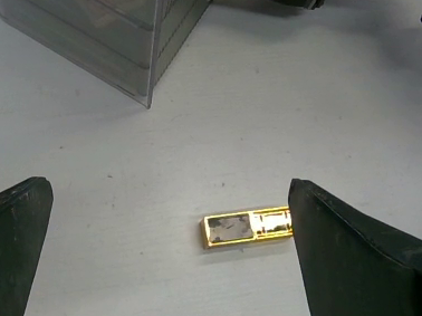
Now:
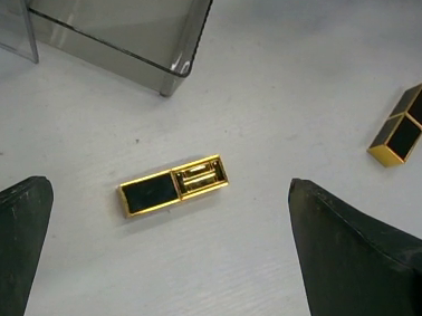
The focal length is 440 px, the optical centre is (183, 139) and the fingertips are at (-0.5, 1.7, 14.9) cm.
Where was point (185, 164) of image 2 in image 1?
[263, 209]
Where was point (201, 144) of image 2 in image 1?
[279, 196]
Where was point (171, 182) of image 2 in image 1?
[248, 222]
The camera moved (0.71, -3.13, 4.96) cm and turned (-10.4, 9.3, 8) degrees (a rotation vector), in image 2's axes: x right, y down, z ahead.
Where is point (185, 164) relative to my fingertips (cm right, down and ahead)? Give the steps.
Match in image 1: (263, 209)
Lens distortion: small
Without the rotation = (263, 209) rotated by (10.4, -9.3, -8) degrees = (193, 122)
Parallax in y = 122 - 164 = -42 px
Pixels from centre = 122 - 139 = -17 px
Depth = (focal length * move down - pixels from centre * move ahead) / parallax = (440 * (-3.13) - (-17) * 4.96) / (-42) = (-1377.2 - (-84.32)) / (-42) = -1292.88 / (-42) = 30.8 cm
Right of the camera = (x - centre x) * depth / focal length = (185 - 183) * 30.8 / 440 = 0.1 cm
Down from the camera = (y - centre y) * depth / focal length = (164 - 139) * 30.8 / 440 = 1.8 cm
From the fingertips = (right, down, depth) - fingertips = (0.1, 1.8, 30.8) - (-0.5, 1.7, 14.9) = (0.6, 0.1, 15.9) cm
Is that point where the fingertips would close? no
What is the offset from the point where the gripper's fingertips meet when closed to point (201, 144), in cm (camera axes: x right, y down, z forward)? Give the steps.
Match in image 1: (279, 196)
Lens distortion: small
Without the rotation = (279, 196) rotated by (10.4, -9.3, -8) degrees = (207, 107)
Parallax in y = 107 - 144 = -37 px
Pixels from centre = 107 - 139 = -32 px
Depth = (focal length * move down - pixels from centre * move ahead) / parallax = (440 * (-3.13) - (-32) * 4.96) / (-37) = (-1377.2 - (-158.72)) / (-37) = -1218.48 / (-37) = 32.9 cm
Right of the camera = (x - centre x) * depth / focal length = (201 - 183) * 32.9 / 440 = 1.3 cm
Down from the camera = (y - centre y) * depth / focal length = (144 - 139) * 32.9 / 440 = 0.4 cm
From the fingertips = (right, down, depth) - fingertips = (1.3, 0.4, 32.9) - (-0.5, 1.7, 14.9) = (1.8, -1.3, 18.0) cm
Is that point where the fingertips would close? no
